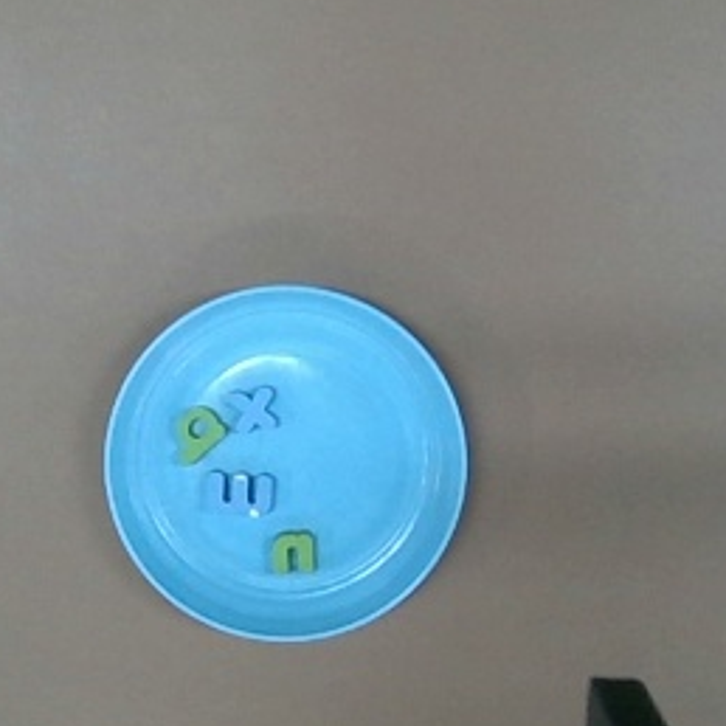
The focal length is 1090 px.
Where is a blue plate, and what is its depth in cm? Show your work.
Pixel: (288, 440)
Edge pixels: (105, 464), (465, 464)
Apparent size = 465 - 105 = 360 px
Real size ≈ 19.9 cm
Distance = focal length · real size / apparent size = 1090 · 19.9 / 360 = 60.3 cm
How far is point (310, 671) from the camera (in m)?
0.64
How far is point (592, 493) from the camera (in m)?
0.63
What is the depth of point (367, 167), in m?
0.61
